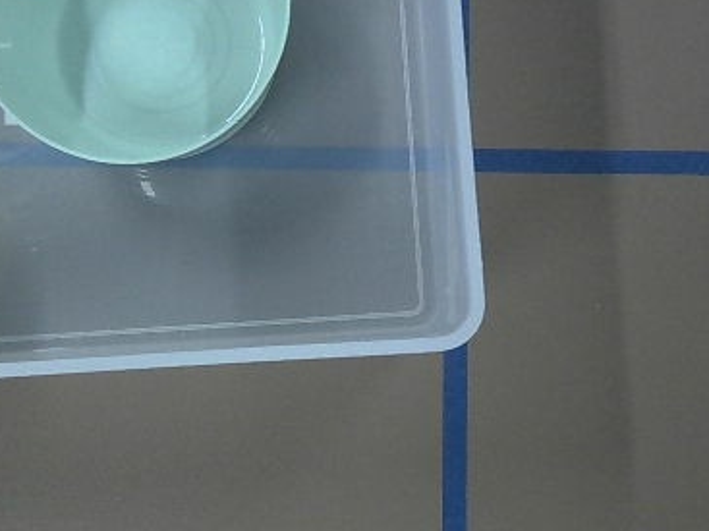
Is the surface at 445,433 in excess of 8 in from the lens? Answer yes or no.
Yes.
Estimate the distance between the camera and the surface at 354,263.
I'd say 15 in.
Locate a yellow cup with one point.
This image doesn't seem to have a yellow cup in it.
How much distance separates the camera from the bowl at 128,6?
15 in from the camera.
